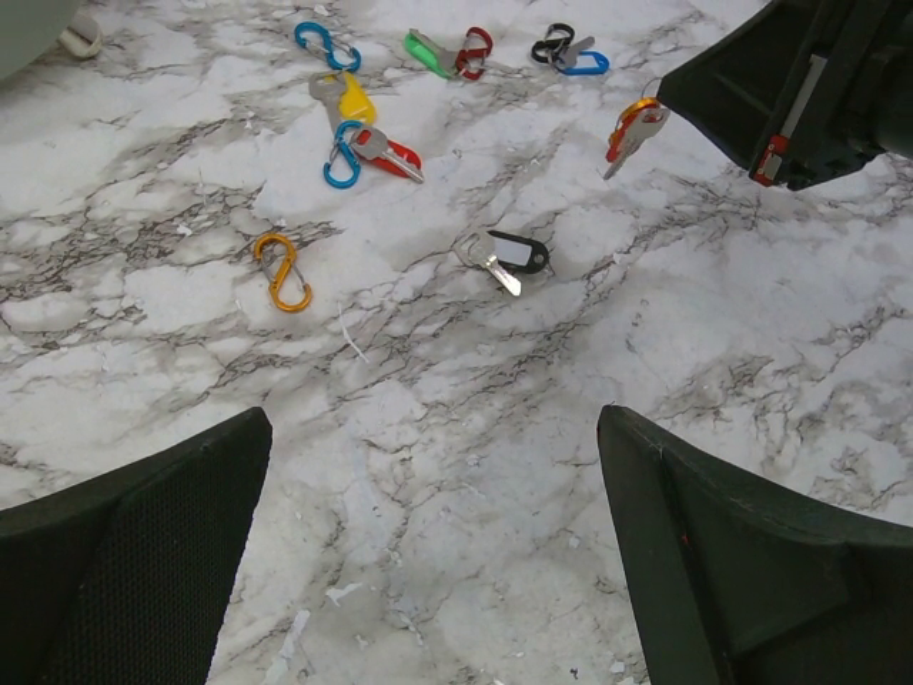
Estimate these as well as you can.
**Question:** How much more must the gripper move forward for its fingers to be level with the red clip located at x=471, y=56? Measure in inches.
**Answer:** 13.9 inches

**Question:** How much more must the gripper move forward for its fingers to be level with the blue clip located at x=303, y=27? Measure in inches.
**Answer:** 13.6 inches

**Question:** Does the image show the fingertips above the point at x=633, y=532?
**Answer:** Yes

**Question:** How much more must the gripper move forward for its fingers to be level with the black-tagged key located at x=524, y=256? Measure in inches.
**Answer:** 7.6 inches

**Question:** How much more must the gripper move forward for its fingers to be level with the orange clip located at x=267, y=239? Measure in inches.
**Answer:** 7.2 inches

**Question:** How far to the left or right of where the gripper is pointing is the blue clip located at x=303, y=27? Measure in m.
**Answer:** 0.102 meters to the left

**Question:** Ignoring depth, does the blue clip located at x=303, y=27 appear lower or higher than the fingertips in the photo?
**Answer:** Higher

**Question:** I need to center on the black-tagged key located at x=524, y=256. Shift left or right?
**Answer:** Right

